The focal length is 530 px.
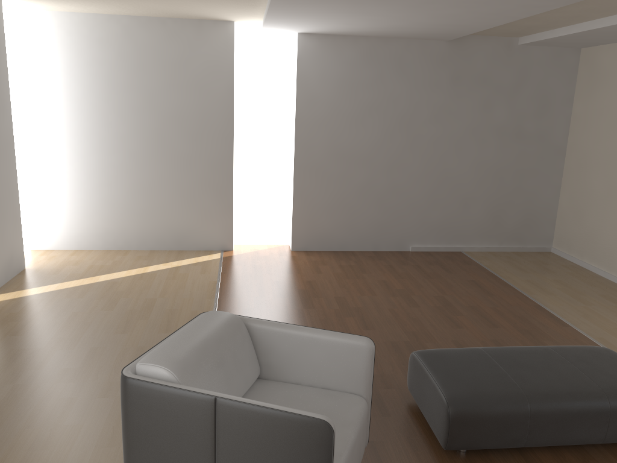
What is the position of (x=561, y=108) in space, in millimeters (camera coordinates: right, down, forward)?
(3088, -1502, 6513)

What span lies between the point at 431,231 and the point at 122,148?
380 cm

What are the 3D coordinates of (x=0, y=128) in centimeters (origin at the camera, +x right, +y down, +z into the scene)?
(-281, -94, 488)

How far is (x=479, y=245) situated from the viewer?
680cm

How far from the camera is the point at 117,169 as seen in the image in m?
6.04

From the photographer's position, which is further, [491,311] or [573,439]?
[491,311]

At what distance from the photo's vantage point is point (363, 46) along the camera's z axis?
6.06m

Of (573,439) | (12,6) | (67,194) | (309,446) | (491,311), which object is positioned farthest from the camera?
(67,194)

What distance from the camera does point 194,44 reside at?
5833mm

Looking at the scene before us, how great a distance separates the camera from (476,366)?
9.76 ft

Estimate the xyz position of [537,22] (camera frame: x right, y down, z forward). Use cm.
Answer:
(221, -202, 515)

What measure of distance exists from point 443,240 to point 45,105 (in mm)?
4871

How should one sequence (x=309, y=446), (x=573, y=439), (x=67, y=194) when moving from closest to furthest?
(x=309, y=446) < (x=573, y=439) < (x=67, y=194)

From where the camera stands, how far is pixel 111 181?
6063 millimetres

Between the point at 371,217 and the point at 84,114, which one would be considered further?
the point at 371,217

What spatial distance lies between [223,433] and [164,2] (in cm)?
415

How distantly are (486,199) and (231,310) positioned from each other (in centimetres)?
372

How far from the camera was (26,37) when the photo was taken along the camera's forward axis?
18.4ft

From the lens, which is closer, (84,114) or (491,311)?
(491,311)

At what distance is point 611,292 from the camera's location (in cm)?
540

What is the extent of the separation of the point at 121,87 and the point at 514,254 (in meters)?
5.09

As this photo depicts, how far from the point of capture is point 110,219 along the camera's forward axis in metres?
6.16

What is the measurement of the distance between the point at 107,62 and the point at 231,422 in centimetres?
492
